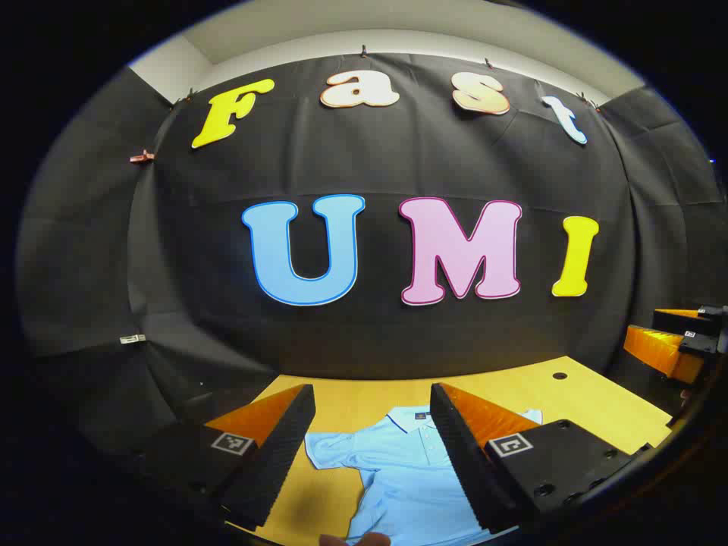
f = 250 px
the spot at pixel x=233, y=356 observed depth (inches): 28
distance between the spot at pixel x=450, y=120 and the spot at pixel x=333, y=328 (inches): 34
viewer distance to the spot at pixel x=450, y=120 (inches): 25
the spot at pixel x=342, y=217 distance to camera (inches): 25
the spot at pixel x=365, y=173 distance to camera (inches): 25
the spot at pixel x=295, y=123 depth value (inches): 25
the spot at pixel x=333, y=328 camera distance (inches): 28
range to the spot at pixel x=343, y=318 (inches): 26
